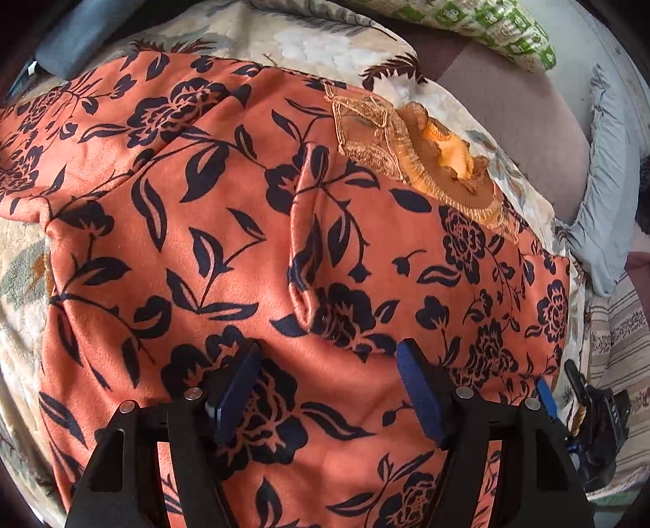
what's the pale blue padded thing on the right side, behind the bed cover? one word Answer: Pillow
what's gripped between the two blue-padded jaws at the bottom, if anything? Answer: Nothing, jaws are open
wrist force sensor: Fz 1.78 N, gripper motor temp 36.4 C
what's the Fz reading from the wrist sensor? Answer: The wrist force sensor reads 1.78 N on Fz.
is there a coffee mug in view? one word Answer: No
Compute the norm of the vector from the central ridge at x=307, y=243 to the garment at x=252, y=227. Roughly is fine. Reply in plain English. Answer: The actual distance between the central ridge at x=307, y=243 and the garment at x=252, y=227 is close to 30 mm.
